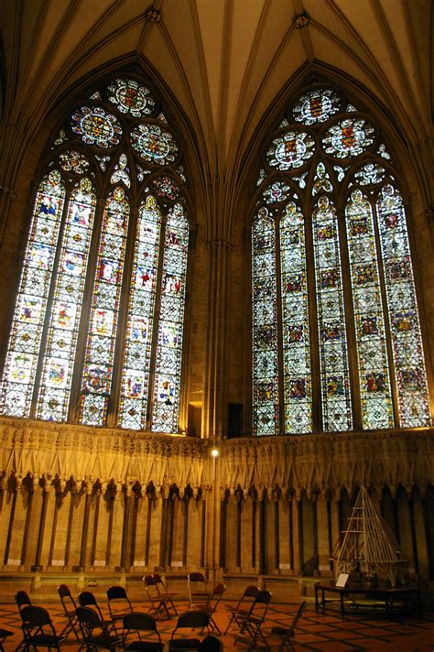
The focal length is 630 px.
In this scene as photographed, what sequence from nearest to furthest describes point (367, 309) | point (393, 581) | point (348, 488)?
point (393, 581), point (348, 488), point (367, 309)

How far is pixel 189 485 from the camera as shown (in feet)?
52.4

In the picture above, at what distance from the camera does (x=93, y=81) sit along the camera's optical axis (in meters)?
20.0

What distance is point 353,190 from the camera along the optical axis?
19.4 metres

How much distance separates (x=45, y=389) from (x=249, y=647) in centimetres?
930

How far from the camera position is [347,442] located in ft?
50.0

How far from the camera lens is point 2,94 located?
18.0 meters

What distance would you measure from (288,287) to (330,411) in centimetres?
394

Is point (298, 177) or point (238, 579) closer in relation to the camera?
point (238, 579)

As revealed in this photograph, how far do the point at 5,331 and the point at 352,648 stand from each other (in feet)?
36.5

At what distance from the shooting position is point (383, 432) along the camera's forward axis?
49.1 ft

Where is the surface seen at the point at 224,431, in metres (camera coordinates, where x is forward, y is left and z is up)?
(16.75, -0.21, -2.82)

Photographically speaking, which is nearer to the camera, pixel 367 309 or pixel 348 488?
pixel 348 488

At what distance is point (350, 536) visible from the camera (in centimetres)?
1419

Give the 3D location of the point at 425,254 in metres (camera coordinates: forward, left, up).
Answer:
(17.44, -5.78, 2.00)

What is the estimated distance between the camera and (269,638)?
33.1ft

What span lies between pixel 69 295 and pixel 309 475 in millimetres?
8041

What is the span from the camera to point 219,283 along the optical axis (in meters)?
18.2

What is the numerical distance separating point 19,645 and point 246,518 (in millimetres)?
8113

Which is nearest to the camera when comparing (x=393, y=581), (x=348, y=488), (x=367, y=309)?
(x=393, y=581)

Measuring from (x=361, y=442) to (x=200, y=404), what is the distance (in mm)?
4595

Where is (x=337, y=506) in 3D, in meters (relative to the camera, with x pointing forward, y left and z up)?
(15.12, -2.90, -4.36)
